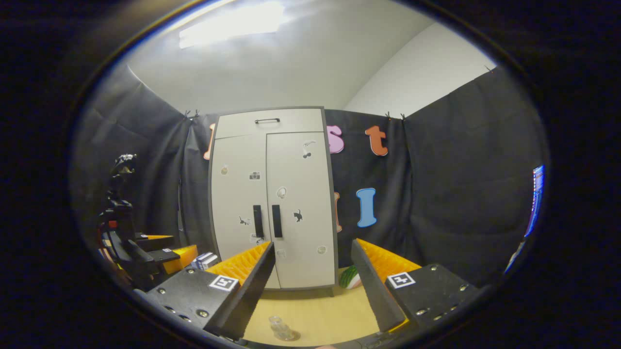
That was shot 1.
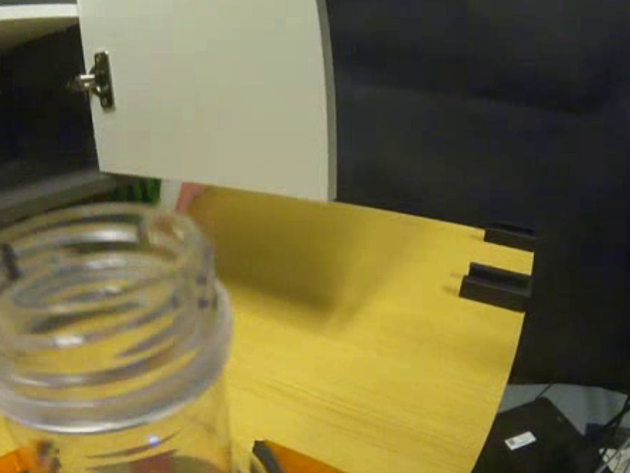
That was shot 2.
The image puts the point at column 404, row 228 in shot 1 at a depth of 1.039m.
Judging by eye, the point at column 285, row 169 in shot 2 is 0.311m from the camera.
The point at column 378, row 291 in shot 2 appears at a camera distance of 0.480m.
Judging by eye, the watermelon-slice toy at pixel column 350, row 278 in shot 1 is 0.682m from the camera.
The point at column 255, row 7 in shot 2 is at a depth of 0.274m.
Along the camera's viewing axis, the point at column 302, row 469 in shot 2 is 0.122m out.
